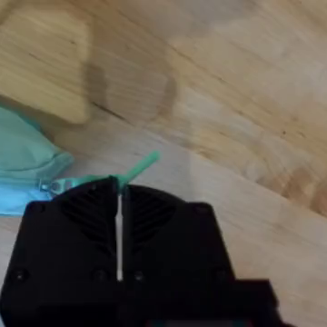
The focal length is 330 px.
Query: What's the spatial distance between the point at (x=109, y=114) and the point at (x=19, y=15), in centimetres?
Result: 9.5cm
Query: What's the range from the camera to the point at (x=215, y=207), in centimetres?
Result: 31.7cm
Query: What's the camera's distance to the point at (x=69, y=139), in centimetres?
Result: 25.9cm
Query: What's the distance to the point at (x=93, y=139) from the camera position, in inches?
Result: 10.4in
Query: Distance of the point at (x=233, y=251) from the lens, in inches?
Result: 13.5in
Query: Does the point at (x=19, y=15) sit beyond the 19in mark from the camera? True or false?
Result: false
